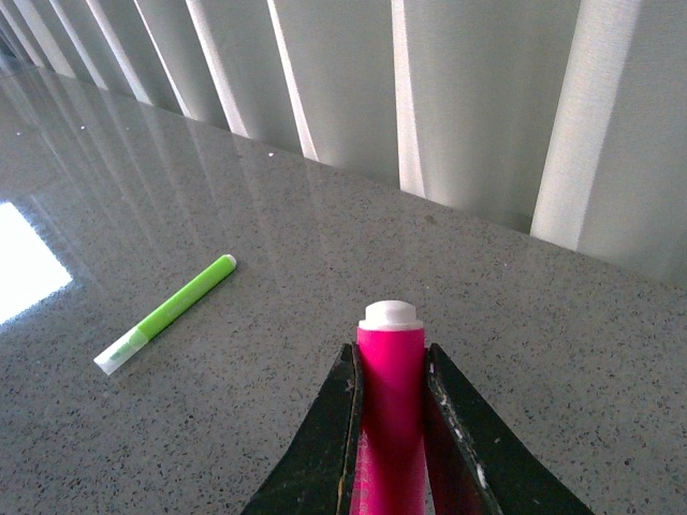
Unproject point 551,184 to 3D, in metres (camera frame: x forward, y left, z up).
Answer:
(0.322, -0.157, 0.060)

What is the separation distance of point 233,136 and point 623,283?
1.676 ft

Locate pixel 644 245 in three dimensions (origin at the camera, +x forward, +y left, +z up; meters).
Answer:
(0.325, -0.231, 0.013)

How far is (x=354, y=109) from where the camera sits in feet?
1.47

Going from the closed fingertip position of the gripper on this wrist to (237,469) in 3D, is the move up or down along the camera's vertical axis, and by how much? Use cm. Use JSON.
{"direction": "down", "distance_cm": 9.9}

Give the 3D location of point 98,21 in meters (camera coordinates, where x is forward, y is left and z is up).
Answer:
(0.718, 0.417, 0.409)

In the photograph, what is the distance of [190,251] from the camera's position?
1.370 ft

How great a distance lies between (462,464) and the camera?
0.06 meters

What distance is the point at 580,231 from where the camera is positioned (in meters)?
0.33

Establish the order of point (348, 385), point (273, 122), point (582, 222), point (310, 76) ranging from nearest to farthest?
1. point (348, 385)
2. point (582, 222)
3. point (310, 76)
4. point (273, 122)

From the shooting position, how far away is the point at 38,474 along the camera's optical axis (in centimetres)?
26.9

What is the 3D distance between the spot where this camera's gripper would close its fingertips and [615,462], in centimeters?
19.9

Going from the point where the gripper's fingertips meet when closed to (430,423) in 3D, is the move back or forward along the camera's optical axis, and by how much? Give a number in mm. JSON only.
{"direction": "back", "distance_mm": 22}

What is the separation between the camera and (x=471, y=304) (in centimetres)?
31.8

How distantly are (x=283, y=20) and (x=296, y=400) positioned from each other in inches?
13.81

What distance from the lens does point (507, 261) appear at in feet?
1.13

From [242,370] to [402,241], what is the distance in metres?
0.18

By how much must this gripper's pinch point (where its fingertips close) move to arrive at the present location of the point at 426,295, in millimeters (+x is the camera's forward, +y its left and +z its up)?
(231, -56, -3)

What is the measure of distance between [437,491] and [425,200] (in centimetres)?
37.0

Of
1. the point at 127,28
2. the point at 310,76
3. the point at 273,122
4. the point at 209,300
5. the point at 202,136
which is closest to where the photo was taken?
the point at 209,300

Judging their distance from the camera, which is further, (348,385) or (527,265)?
(527,265)

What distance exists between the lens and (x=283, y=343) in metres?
0.32

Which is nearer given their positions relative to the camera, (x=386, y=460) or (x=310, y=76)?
(x=386, y=460)

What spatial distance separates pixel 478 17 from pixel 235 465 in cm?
34.7

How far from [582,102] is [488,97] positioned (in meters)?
0.10

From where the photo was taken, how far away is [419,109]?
35.7 cm
